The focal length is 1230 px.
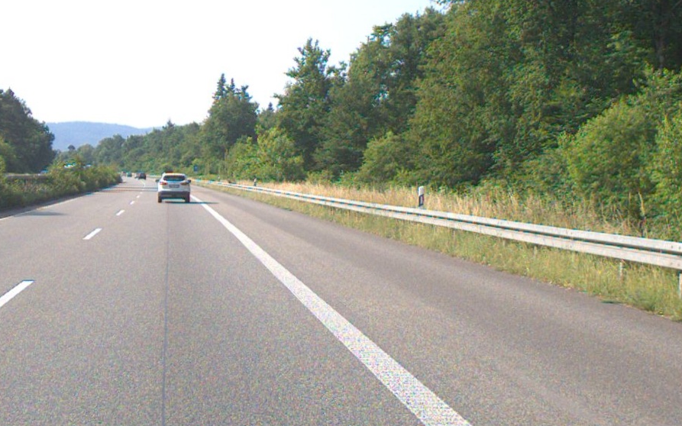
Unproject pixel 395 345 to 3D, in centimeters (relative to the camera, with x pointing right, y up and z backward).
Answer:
(48, -113, -1119)

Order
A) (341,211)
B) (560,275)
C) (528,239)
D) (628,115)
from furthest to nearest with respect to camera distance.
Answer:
(628,115) > (341,211) > (528,239) > (560,275)

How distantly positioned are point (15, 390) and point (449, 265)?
44.8 ft

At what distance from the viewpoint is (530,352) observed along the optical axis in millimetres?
10924

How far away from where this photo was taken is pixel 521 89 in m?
64.0

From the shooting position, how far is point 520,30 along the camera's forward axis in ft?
210

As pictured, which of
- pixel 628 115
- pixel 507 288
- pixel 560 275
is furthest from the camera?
pixel 628 115

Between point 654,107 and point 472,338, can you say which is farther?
point 654,107

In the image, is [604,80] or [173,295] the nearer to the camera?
[173,295]

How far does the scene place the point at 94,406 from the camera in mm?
8027

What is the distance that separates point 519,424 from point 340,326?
189 inches

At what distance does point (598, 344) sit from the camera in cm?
1156

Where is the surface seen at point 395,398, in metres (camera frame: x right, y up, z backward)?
(0.37, -1.21, -8.59)

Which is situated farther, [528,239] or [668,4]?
[668,4]

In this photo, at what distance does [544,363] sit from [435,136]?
60.8 m

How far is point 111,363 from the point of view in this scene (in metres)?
9.83

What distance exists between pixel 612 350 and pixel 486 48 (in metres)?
57.0

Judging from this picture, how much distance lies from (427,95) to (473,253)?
4803cm

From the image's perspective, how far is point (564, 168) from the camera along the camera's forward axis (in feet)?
187

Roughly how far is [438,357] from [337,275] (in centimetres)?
828

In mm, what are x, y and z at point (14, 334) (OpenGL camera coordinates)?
(-3059, -1094, -11370)

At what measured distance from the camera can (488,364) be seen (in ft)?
33.5

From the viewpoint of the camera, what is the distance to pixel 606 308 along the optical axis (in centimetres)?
1465
